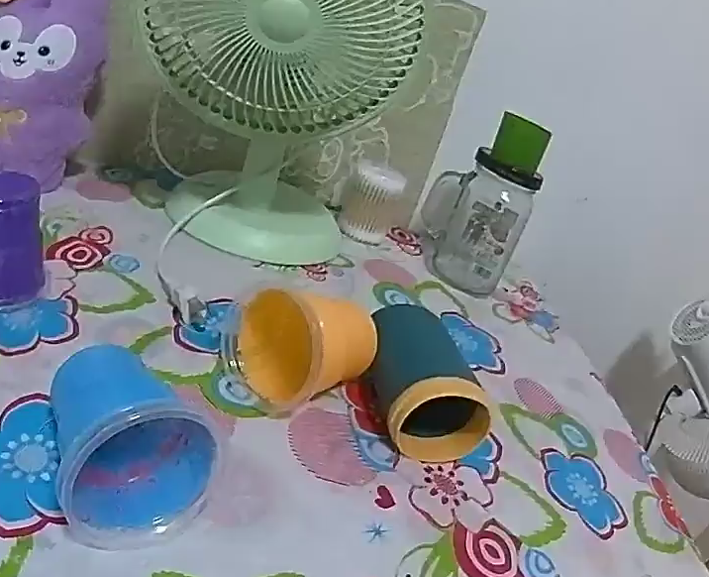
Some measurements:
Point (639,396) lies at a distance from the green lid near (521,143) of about 62.3 centimetres.
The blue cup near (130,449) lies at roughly 28.4 centimetres from the camera.
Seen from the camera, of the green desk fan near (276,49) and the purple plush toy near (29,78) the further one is the purple plush toy.
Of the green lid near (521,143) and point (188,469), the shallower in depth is point (188,469).
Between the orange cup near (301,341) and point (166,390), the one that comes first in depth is point (166,390).
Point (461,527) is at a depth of 33.4 centimetres.
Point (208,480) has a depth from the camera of 26.6 centimetres.
